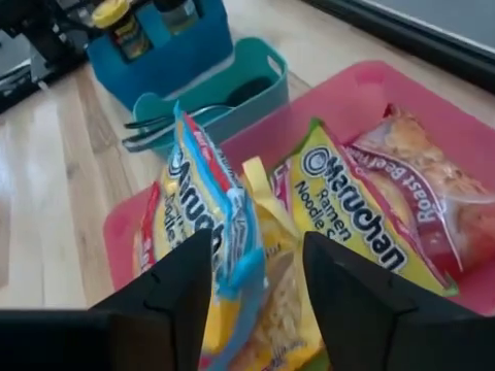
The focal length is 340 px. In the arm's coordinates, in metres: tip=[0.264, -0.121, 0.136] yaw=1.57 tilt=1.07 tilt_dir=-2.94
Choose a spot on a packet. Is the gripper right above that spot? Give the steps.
Packet: pixel (336, 205)
Where the gripper would land: (299, 312)
Error right in the picture ≈ 0.029 m
Error up in the picture ≈ 0.063 m
Picture right, in the arm's axes = (cos(yaw), sin(yaw)) = (cos(1.57), sin(1.57)) = (0.001, 1.000)
Picture up, in the arm's axes = (-sin(yaw), cos(yaw)) = (-1.000, 0.001)
Move = error right × picture right + error up × picture up = 0.029 × (0.001, 1.000) + 0.063 × (-1.000, 0.001) = (-0.063, 0.029) m
New position = tip + move = (0.264, -0.121) + (-0.063, 0.029) = (0.201, -0.092) m
Distance to move = √((-0.063)² + 0.029²) = 0.069 m
Lined up (within 0.02 m)? 0.069 ≥ 0.02, so no
